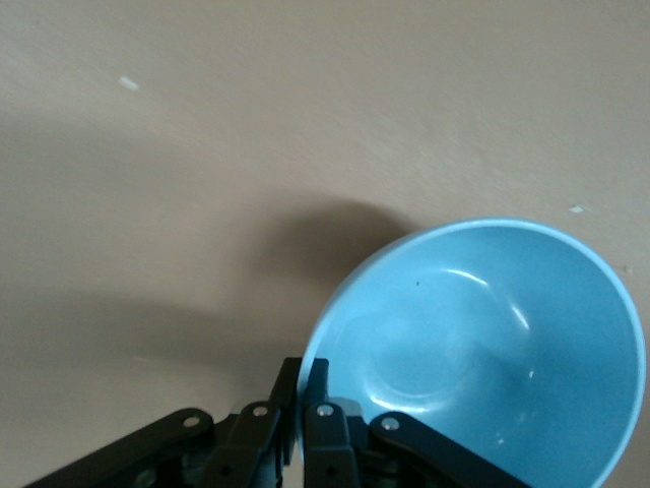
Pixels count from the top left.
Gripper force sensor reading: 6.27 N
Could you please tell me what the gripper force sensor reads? The gripper force sensor reads 6.27 N.
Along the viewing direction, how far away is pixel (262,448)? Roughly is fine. 10 centimetres
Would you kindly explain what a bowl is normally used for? A bowl is normally used for holding or serving food.
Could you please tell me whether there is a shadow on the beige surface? Yes, there is.
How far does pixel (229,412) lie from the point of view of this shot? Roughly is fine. 20 centimetres
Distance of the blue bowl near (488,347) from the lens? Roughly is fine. 19 centimetres
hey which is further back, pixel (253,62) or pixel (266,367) Pixel (266,367)
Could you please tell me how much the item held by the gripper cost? I'm sorry, but the photo can't show what it cost.
